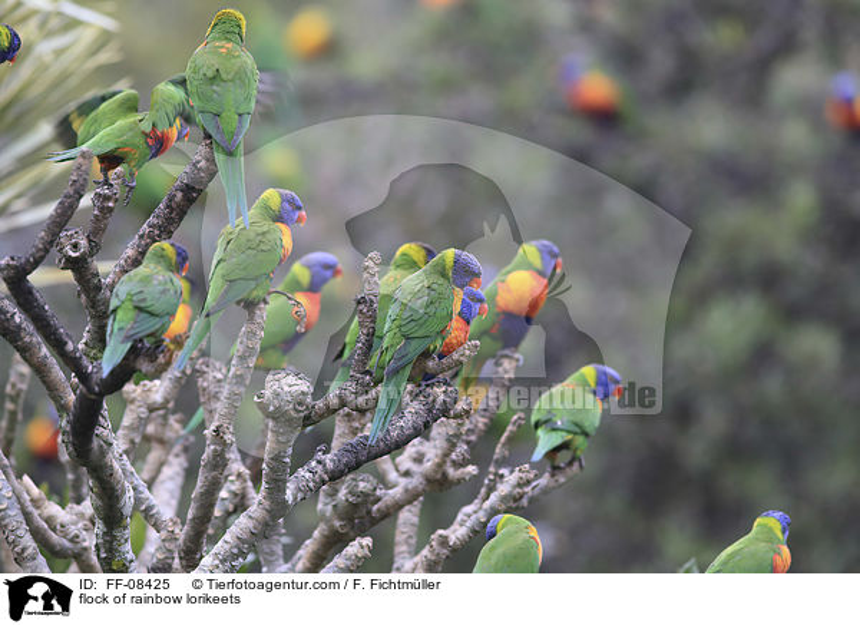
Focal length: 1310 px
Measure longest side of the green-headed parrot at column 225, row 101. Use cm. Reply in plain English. Tip to tip, the green-headed parrot at column 225, row 101 measures about 26 centimetres.
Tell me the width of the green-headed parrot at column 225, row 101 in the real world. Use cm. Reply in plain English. A grasp on the green-headed parrot at column 225, row 101 requires a jaw opening of about 8 centimetres.
